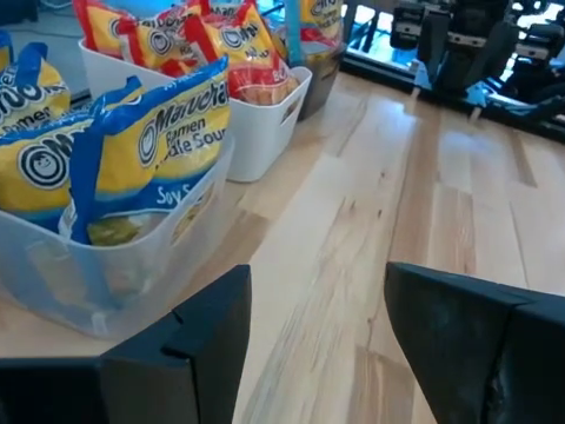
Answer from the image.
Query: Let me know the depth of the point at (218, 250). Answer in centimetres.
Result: About 28.7 centimetres
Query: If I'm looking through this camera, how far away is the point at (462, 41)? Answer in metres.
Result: About 0.464 metres
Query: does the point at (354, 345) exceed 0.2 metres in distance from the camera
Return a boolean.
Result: True
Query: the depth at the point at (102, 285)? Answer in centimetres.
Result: About 18.5 centimetres
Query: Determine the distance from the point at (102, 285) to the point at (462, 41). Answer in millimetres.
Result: About 481 millimetres
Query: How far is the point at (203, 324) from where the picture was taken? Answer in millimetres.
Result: About 69 millimetres
